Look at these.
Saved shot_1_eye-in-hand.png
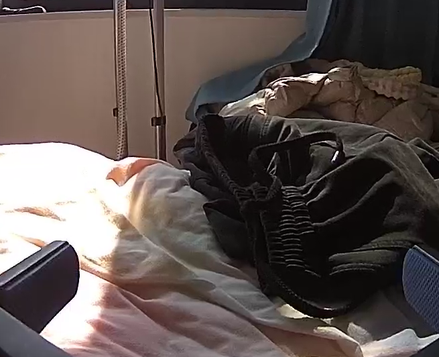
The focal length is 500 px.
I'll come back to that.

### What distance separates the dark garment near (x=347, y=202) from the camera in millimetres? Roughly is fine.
It's about 483 millimeters away.

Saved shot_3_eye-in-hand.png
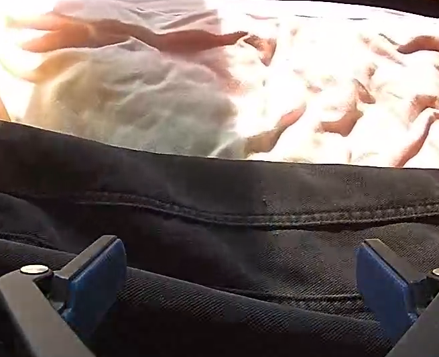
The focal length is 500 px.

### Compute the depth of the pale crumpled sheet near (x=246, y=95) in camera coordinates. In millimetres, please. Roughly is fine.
I'd estimate 374 millimeters.

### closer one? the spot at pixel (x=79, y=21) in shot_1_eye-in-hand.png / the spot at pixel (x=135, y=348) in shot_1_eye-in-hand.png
The nearer one is the spot at pixel (x=135, y=348) in shot_1_eye-in-hand.png.

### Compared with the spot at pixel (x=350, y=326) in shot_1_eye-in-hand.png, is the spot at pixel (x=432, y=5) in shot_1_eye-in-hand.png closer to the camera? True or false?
False

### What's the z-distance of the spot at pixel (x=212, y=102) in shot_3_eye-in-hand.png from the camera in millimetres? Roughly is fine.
It's about 357 millimeters away.

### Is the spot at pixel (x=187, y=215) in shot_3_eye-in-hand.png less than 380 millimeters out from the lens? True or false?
True

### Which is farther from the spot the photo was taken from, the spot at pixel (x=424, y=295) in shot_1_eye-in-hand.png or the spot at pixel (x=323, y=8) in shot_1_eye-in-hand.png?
The spot at pixel (x=323, y=8) in shot_1_eye-in-hand.png lies farther out.

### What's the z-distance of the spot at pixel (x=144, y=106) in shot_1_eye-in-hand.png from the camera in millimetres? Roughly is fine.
Estimated at 1700 millimeters.

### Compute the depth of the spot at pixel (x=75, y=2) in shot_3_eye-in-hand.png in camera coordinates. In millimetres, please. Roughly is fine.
Roughly 400 millimeters from the viewpoint.

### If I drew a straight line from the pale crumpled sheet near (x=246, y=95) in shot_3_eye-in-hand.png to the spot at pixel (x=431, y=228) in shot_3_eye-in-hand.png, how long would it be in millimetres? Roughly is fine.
About 173 millimeters.

